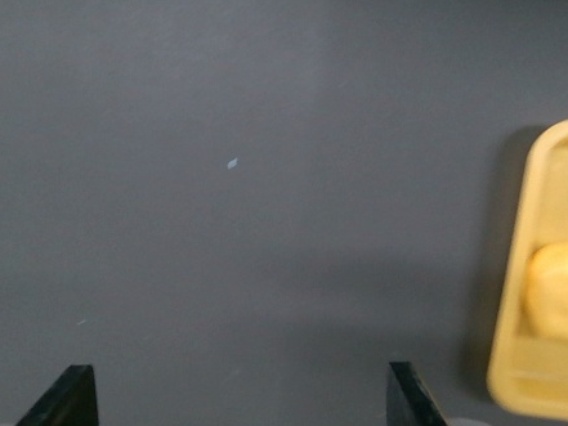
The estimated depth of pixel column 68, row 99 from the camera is 46.0 cm.
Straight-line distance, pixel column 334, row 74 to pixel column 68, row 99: 24.7 cm.
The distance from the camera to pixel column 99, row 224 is 47.6 cm.
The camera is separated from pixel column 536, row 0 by 42.9 cm.
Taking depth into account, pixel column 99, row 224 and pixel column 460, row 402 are 38.8 cm apart.
